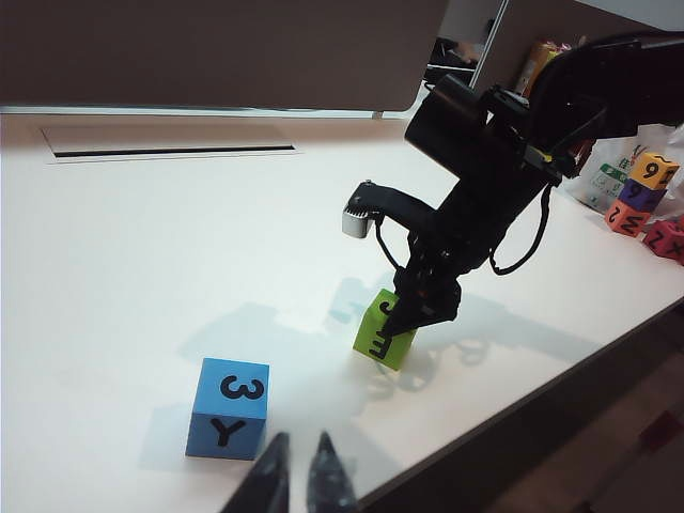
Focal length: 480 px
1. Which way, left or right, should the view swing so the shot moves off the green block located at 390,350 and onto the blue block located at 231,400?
Left
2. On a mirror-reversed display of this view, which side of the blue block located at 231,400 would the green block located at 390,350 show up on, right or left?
Left
